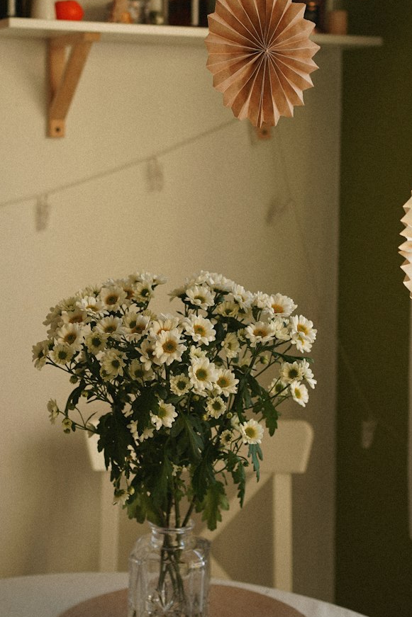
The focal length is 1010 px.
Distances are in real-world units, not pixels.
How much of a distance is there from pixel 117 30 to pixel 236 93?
85 cm

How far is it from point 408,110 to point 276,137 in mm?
367

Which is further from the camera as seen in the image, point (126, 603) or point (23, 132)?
point (23, 132)

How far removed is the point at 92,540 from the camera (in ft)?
8.51

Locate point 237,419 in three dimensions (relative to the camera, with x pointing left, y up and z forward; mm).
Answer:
(-47, -163, 1509)

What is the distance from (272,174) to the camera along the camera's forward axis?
2.72 m

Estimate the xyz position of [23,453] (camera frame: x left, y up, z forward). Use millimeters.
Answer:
(443, -351, 2485)

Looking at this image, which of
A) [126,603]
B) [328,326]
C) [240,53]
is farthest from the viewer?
[328,326]

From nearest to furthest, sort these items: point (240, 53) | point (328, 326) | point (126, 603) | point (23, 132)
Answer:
point (240, 53) → point (126, 603) → point (23, 132) → point (328, 326)

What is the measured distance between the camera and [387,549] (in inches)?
107

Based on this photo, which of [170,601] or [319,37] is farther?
[319,37]

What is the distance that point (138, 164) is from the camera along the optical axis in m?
2.53

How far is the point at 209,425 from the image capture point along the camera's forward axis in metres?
1.50

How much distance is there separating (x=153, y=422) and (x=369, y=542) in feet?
4.97

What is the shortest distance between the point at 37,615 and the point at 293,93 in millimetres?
984

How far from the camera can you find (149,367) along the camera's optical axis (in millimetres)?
1469

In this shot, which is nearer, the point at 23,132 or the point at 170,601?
the point at 170,601

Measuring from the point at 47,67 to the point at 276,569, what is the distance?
129 cm

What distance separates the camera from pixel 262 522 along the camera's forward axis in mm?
2812

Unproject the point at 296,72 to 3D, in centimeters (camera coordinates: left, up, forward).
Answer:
(-13, 35, 148)

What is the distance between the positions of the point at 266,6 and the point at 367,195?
1.33 meters

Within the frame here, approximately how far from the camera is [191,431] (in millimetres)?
1467

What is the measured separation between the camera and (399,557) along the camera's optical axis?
267cm
